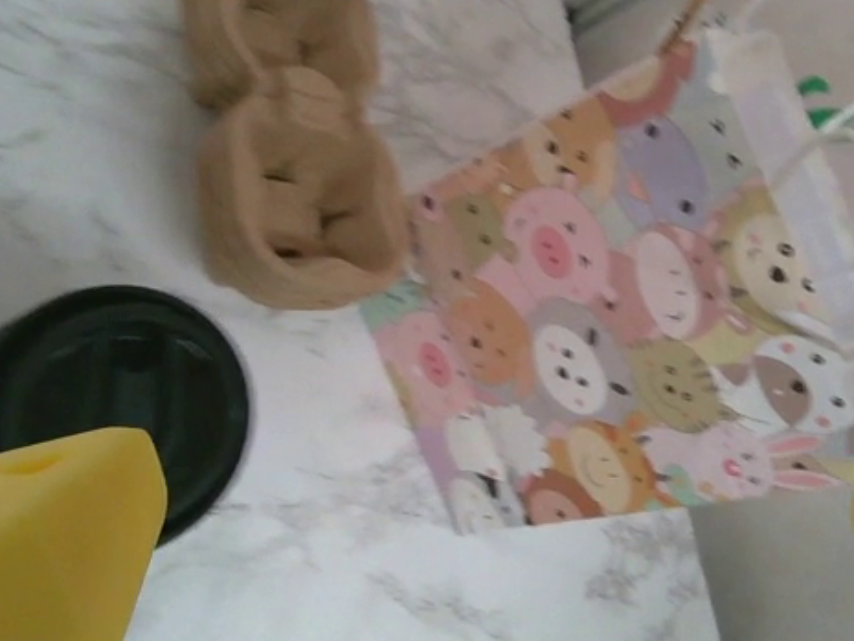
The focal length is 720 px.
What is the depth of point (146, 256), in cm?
36.4
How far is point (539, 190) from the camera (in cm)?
35.7
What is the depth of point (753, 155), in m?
0.29
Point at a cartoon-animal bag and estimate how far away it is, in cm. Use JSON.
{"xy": [652, 307], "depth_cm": 33.6}
